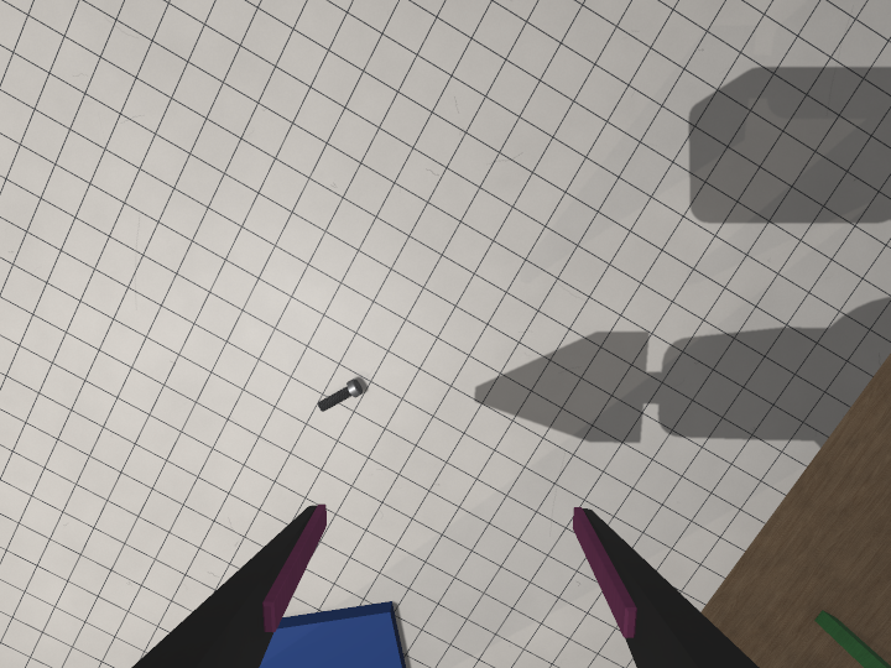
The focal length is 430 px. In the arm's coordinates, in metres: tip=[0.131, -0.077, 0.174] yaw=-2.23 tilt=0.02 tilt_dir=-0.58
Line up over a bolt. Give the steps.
Bolt: at (342, 395)
Spot straight below the gripper: (450, 401)
Error right in the picture ~ -0.056 m
Error up in the picture ~ 0.006 m
Picture right, in the arm's axes = (cos(yaw), sin(yaw)) = (cos(-2.23), sin(-2.23)) = (-0.612, -0.790)
Picture up, in the arm's axes = (-sin(yaw), cos(yaw)) = (0.790, -0.612)
Move = error right * picture right + error up * picture up = -0.056 * (-0.612, -0.790) + 0.006 * (0.790, -0.612) = (0.039, 0.041) m
Goal = tip + move = (0.131, -0.077) + (0.039, 0.041) = (0.170, -0.036) m
Length of the move = sqrt(0.039**2 + 0.041**2) = 0.057 m
Already lined up (within 0.02 m)? 0.057 >= 0.02, so no
